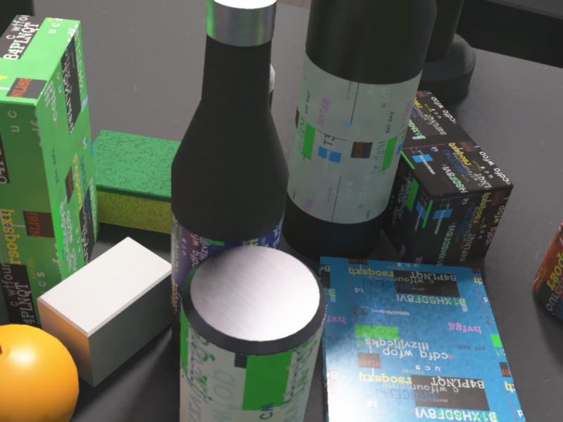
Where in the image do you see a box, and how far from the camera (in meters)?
(43,162), 0.351 meters

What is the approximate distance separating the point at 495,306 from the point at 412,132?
141 millimetres

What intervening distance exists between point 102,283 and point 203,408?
4.54 inches

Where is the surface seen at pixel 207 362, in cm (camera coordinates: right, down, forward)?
(-3.2, 6.6, 29.8)

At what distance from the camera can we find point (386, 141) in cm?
43.8

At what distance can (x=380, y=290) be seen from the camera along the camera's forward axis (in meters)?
0.47

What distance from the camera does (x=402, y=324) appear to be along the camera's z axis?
0.45 metres

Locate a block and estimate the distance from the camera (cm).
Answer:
(109,309), 38.6 cm

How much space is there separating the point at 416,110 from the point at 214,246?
262 mm

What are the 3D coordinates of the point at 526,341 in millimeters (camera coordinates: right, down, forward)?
(166, 88, 464)

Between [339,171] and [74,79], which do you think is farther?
[339,171]

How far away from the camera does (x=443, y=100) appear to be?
69.1cm

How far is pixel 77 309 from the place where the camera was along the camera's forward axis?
38.4cm

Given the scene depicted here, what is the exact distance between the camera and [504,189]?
0.48 metres

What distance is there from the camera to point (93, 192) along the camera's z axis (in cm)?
47.4

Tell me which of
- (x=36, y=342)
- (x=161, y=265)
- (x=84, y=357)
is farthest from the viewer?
(x=161, y=265)

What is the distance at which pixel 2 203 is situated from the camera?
36.9 cm

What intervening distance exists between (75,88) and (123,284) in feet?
0.39

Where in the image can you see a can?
[249,336]

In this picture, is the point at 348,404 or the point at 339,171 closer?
the point at 348,404
